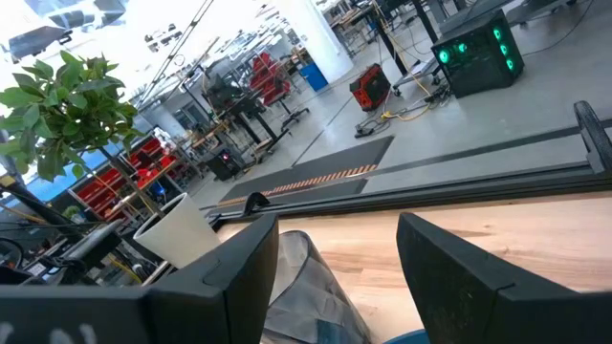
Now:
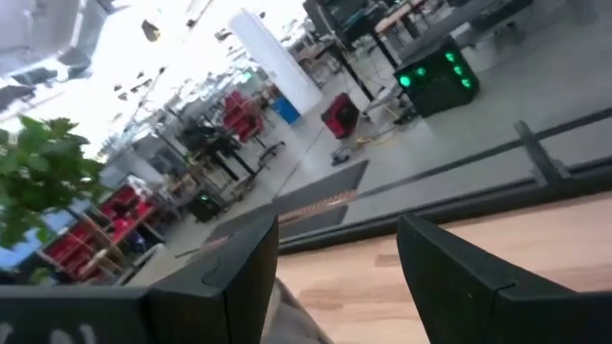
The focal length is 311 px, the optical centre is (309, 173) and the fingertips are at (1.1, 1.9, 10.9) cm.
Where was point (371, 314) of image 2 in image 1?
[390, 281]
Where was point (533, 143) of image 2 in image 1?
[597, 127]
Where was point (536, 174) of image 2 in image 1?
[593, 159]
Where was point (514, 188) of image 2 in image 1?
[562, 172]
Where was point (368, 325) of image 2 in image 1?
[387, 291]
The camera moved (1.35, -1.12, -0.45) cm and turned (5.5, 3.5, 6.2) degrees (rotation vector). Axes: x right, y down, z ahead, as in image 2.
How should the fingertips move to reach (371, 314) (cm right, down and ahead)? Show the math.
Same point in image 1: (390, 281)
Lens distortion: small
Corrected for the turn = (390, 281) rotated by (-5.5, -3.5, -6.2) degrees = (386, 305)
Disparity in x = 386 - 371 = 15 px
Pixels from centre = 386 - 309 = 77 px
Depth = (focal length * move right - pixels from centre * move ahead) / disparity = (311 * 1.35 - 77 * (-0.45)) / 15 = (419.85 - (-34.65)) / 15 = 454.5 / 15 = 30.3 cm
Right of the camera = (x - centre x) * depth / focal length = (371 - 309) * 30.3 / 311 = 6.0 cm
Down from the camera = (y - centre y) * depth / focal length = (314 - 173) * 30.3 / 311 = 13.7 cm
From the fingertips = (right, down, depth) - fingertips = (6.0, 13.7, 30.3) - (1.1, 1.9, 10.9) = (4.9, 11.8, 19.4) cm
Between the fingers? no
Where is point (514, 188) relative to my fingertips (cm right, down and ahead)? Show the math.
Same point in image 1: (562, 172)
Lens distortion: small
Corrected for the turn = (562, 172) rotated by (-5.5, -3.5, -6.2) degrees = (532, 176)
Disparity in x = 532 - 514 = 18 px
Pixels from centre = 532 - 309 = 223 px
Depth = (focal length * move right - pixels from centre * move ahead) / disparity = (311 * 1.35 - 223 * (-0.45)) / 18 = (419.85 - (-100.35)) / 18 = 520.2 / 18 = 28.9 cm
Right of the camera ≈ 19.3 cm
Down from the camera ≈ 1.4 cm
From the fingertips = (right, down, depth) - fingertips = (19.3, 1.4, 28.9) - (1.1, 1.9, 10.9) = (18.2, -0.5, 18.0) cm
Between the fingers? no
